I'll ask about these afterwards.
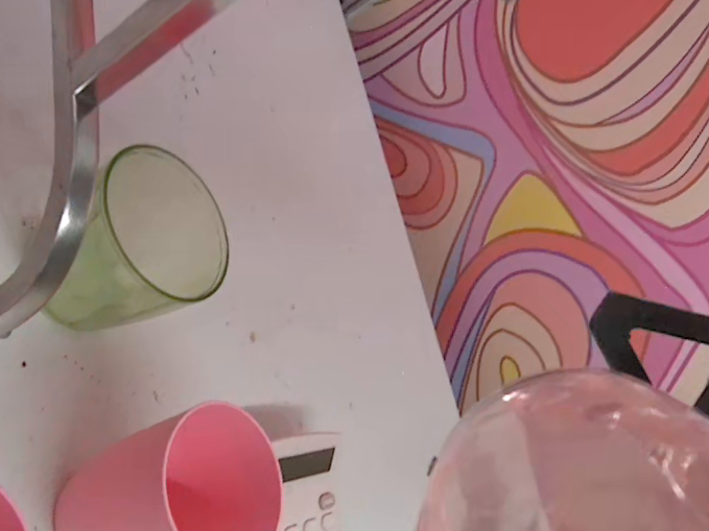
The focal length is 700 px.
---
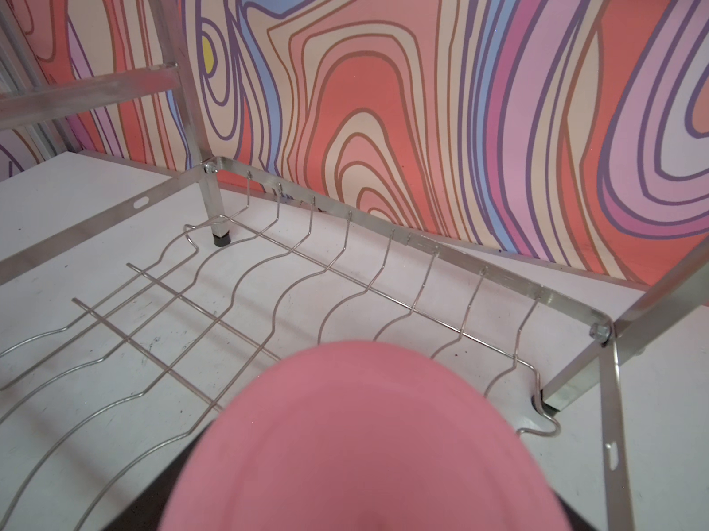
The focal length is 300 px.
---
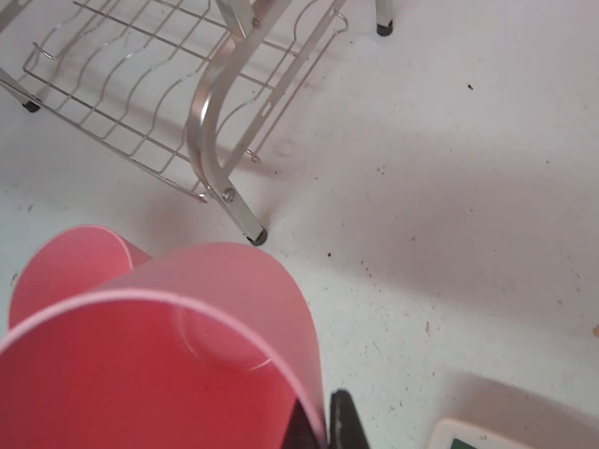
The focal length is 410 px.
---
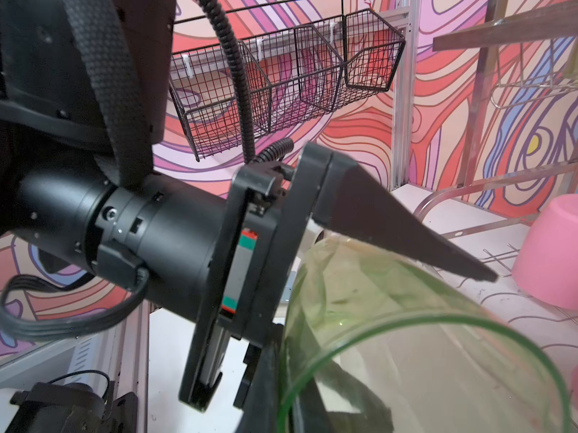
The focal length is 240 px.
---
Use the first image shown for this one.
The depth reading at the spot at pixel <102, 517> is three hundred thirty-five millimetres.
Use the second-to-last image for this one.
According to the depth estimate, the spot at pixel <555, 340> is two hundred seventy-five millimetres from the camera.
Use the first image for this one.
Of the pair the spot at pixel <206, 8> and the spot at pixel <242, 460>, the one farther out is the spot at pixel <242, 460>.
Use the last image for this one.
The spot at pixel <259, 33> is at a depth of four hundred thirty-eight millimetres.
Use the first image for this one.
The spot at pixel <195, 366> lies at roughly four hundred eighty-six millimetres from the camera.
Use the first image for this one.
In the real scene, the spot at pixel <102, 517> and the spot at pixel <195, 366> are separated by one hundred fifty-nine millimetres, point to point.
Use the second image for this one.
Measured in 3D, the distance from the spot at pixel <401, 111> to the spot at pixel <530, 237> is two hundred three millimetres.
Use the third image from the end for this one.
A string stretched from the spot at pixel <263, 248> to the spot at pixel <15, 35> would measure four hundred five millimetres.
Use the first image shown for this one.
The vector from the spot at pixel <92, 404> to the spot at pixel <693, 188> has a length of six hundred six millimetres.
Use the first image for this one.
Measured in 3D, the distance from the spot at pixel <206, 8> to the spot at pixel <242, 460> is two hundred sixteen millimetres.
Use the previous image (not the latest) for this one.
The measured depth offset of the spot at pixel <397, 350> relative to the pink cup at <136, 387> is one hundred fifty-nine millimetres.
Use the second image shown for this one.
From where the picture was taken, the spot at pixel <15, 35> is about three hundred forty millimetres away.
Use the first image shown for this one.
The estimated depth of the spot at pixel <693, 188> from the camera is seven hundred seventeen millimetres.
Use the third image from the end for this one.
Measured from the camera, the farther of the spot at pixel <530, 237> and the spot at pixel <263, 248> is the spot at pixel <530, 237>.
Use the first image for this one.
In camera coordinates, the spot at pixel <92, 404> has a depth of four hundred eleven millimetres.
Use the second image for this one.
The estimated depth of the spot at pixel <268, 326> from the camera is two hundred forty-one millimetres.
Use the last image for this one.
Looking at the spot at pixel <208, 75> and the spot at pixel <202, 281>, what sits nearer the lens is the spot at pixel <202, 281>.
